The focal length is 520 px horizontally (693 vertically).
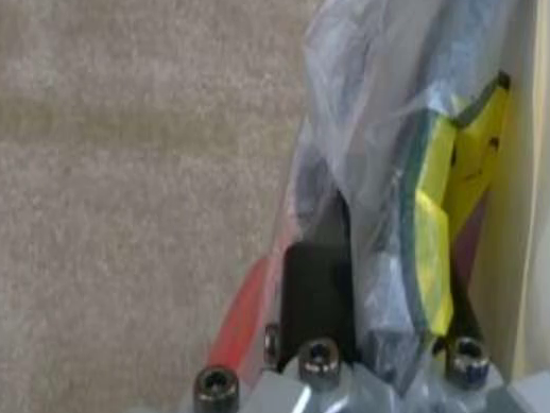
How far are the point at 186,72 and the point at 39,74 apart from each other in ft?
0.471

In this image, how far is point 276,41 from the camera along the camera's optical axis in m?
0.632

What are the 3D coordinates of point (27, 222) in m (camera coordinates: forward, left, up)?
(0.460, 0.212, -0.011)

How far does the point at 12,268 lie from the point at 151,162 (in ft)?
0.461

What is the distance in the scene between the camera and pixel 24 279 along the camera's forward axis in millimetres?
437

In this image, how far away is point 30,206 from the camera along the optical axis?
467 millimetres

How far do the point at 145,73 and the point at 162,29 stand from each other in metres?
0.058

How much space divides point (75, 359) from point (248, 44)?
13.13 inches

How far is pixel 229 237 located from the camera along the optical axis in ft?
1.637

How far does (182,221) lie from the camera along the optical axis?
49.4 centimetres

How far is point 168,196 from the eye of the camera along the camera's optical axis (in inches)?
19.77

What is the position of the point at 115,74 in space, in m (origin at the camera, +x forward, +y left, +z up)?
(0.553, 0.164, 0.102)

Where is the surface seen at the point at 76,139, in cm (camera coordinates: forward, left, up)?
(50.8, 18.7, 4.7)

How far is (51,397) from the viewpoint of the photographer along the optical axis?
0.402m

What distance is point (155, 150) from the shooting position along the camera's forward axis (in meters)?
0.522

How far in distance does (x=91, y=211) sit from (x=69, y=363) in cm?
10.8

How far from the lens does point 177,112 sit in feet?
1.806

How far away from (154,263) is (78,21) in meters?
0.237
